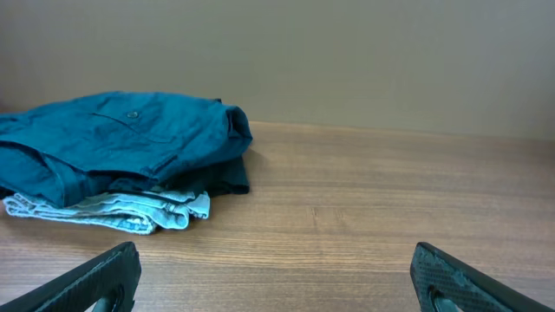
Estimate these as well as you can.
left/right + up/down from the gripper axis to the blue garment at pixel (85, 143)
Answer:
21.0 cm to the left / 4.9 cm down
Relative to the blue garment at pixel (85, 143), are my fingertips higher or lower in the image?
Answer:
lower
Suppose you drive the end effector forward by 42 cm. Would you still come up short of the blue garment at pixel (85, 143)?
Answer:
nope
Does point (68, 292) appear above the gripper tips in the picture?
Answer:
nope
